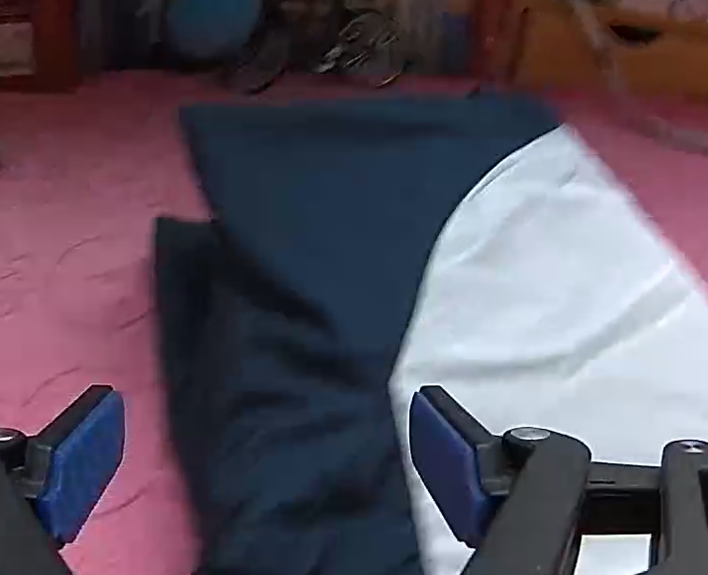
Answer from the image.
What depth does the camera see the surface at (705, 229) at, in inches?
19 in

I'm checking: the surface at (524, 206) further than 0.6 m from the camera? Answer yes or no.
no

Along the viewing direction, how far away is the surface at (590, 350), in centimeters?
27 cm

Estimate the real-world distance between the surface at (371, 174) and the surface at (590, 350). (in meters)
0.12 m

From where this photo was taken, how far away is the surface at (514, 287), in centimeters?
29 cm

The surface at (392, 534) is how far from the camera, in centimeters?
21 cm

